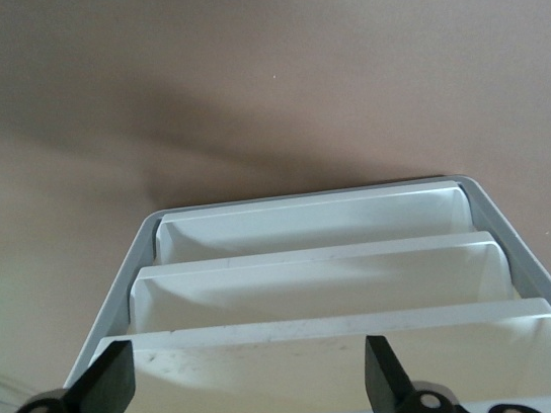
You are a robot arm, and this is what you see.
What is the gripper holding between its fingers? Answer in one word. Nothing
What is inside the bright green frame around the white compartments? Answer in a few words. The frame is grey, not green.
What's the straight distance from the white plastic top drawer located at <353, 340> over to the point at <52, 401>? About 14.4 cm.
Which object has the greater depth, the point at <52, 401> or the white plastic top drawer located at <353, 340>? It's the white plastic top drawer located at <353, 340>.
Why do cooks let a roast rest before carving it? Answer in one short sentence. Resting helps the meat keep its juices when it is cut.
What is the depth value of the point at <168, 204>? Its depth is about 35.4 cm.
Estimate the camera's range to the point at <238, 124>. About 30.7 cm.
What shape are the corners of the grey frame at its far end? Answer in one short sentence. The corners are rounded.
